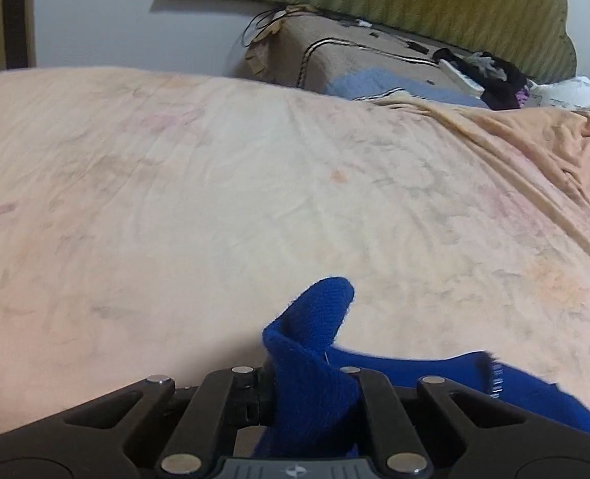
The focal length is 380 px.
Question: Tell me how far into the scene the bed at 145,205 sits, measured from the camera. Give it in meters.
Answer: Roughly 0.317 m

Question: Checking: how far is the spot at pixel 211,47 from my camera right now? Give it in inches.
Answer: Roughly 45.1 in

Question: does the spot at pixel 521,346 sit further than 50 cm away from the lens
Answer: No

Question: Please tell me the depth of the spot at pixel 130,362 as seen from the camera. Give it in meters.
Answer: Roughly 0.223 m

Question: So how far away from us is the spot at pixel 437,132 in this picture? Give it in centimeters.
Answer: Roughly 56.7 cm

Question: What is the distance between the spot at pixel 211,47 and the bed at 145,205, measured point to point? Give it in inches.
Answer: Roughly 40.9 in

